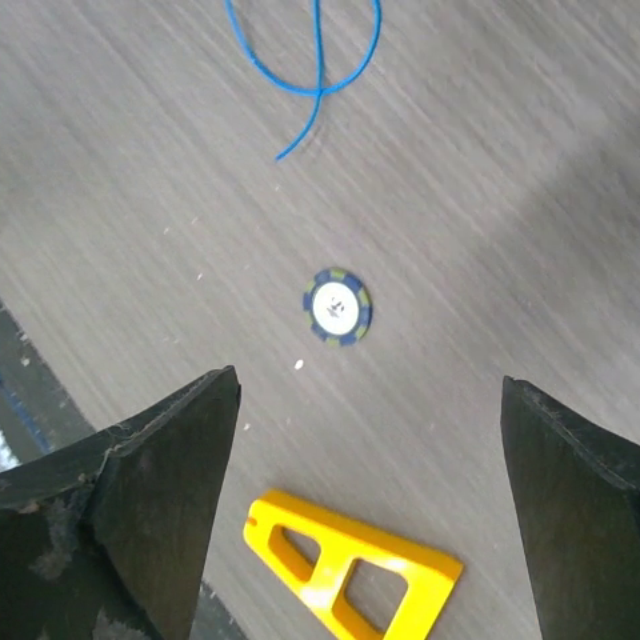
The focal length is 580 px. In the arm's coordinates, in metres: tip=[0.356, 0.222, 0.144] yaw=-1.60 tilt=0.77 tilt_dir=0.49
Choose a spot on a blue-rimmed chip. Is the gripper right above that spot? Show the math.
Blue-rimmed chip: pixel (338, 299)
Spot straight below the gripper: (494, 299)
Error right in the picture ≈ -0.081 m
Error up in the picture ≈ -0.007 m
Picture right, in the arm's axes = (cos(yaw), sin(yaw)) = (cos(-1.60), sin(-1.60)) = (-0.029, -1.000)
Picture up, in the arm's axes = (-sin(yaw), cos(yaw)) = (1.000, -0.029)
Move = error right × picture right + error up × picture up = -0.081 × (-0.029, -1.000) + (-0.007) × (1.000, -0.029) = (-0.005, 0.081) m
Target = tip + move = (0.356, 0.222) + (-0.005, 0.081) = (0.351, 0.303) m
Distance to move = √((-0.005)² + 0.081²) = 0.081 m
Lined up (within 0.02 m)? 0.081 ≥ 0.02, so no
